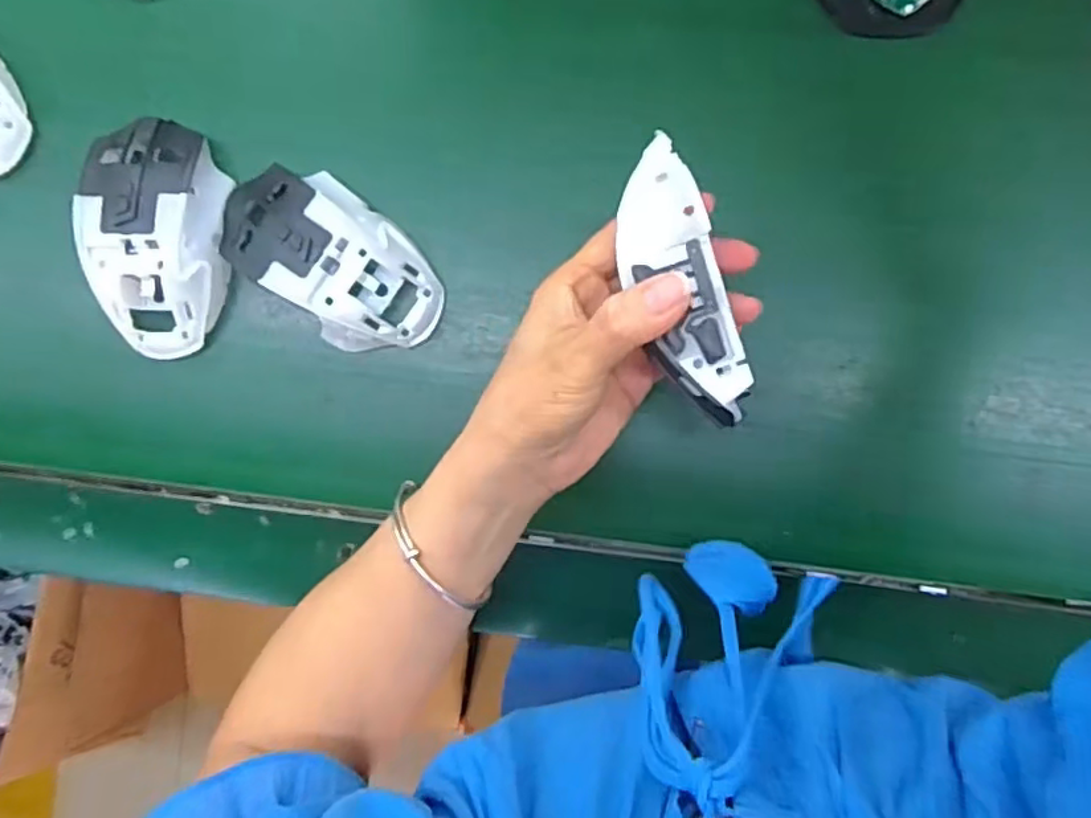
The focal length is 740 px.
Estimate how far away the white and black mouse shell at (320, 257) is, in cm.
37.4
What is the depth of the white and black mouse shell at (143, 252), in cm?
38.1
